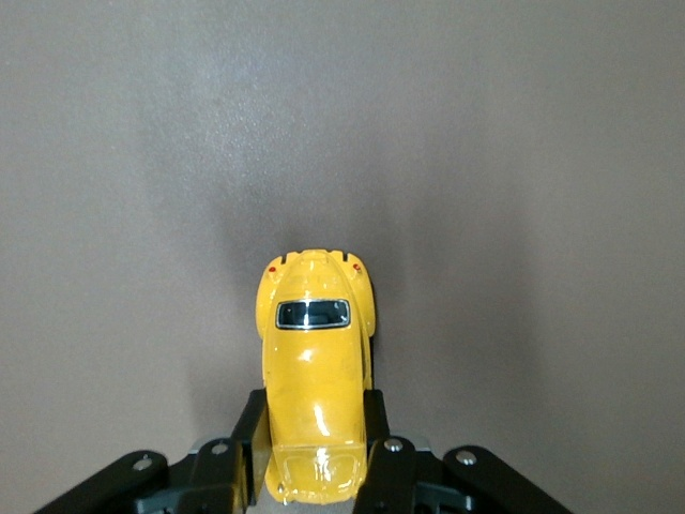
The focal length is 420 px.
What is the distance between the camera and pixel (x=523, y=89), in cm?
17.3 cm
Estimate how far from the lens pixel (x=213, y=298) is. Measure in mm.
176 mm
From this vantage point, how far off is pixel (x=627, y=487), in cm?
19.7 cm
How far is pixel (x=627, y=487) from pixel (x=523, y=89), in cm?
19.3 cm
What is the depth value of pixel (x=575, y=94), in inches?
6.9 in
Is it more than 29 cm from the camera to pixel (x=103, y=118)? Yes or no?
no
